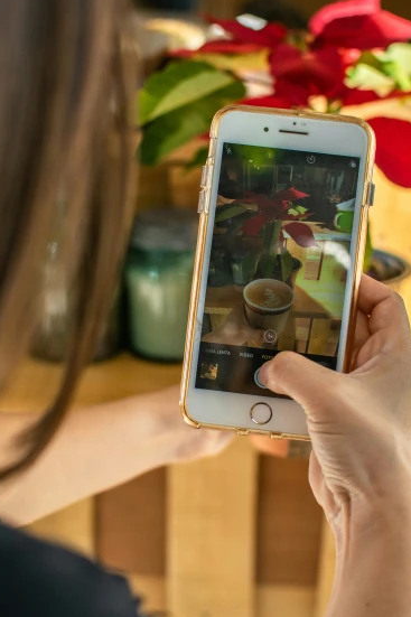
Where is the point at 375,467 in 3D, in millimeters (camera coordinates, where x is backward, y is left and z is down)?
(-466, -98, 91)

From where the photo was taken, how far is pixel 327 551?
0.74 metres

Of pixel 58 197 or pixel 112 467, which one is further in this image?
pixel 112 467

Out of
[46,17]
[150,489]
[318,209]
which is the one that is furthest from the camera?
[150,489]

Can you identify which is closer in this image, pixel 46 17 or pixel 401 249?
pixel 46 17

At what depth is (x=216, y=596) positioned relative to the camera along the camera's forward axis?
79 cm

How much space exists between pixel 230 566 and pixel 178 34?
28.6 inches

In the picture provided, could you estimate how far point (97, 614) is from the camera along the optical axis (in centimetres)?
31

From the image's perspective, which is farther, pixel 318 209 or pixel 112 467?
pixel 112 467

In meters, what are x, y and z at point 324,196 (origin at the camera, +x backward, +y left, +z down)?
(-0.56, -0.08, -0.08)

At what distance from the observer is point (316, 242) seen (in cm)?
55

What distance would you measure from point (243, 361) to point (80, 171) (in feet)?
0.83

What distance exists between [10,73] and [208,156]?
0.94ft

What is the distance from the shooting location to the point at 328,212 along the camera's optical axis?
554 millimetres

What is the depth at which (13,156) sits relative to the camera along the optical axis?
302 mm

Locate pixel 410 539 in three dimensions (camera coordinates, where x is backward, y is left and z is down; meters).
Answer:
(-0.44, -0.11, 0.13)

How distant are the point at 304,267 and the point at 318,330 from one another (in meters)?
0.04

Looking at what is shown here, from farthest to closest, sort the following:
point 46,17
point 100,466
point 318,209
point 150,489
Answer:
1. point 150,489
2. point 100,466
3. point 318,209
4. point 46,17

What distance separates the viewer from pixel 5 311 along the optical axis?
319mm

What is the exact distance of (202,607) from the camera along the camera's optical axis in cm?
79

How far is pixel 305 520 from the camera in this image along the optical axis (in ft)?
2.52

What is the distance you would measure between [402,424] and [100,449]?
10.6 inches

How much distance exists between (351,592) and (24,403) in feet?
1.14
